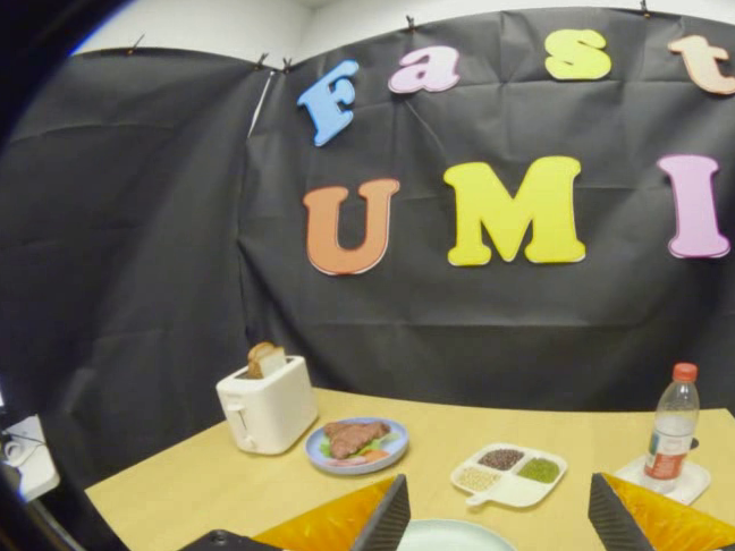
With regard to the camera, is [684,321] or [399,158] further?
[399,158]

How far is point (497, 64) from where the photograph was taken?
885mm

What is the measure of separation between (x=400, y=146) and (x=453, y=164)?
0.609 feet

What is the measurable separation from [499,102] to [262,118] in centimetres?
96.5

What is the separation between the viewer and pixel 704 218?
584 mm

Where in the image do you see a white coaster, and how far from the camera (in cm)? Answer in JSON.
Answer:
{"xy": [664, 483], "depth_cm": 28.8}

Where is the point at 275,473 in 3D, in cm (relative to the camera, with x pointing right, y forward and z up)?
(-20.2, 55.0, -37.6)

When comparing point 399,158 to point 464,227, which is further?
point 399,158

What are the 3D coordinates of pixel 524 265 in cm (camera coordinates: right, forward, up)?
(37.9, 83.5, 3.2)

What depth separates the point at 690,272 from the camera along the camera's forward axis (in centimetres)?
61.2

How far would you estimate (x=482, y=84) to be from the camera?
90.7cm

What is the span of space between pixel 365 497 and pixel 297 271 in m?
1.085

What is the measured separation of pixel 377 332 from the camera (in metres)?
1.033

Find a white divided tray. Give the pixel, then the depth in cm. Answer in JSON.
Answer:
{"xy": [509, 472], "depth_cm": 44.8}

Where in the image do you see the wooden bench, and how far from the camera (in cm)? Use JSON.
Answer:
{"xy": [250, 491], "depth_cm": 49.2}

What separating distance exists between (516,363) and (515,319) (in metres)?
0.132

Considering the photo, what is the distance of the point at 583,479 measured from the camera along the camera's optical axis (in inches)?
15.43

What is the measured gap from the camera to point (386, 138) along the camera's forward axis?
105.5 centimetres

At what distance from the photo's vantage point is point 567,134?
78.1 cm

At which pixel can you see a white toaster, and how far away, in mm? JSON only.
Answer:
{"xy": [267, 405], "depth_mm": 610}

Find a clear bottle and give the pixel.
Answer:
(675,420)

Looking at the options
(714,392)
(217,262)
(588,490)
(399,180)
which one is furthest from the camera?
(217,262)
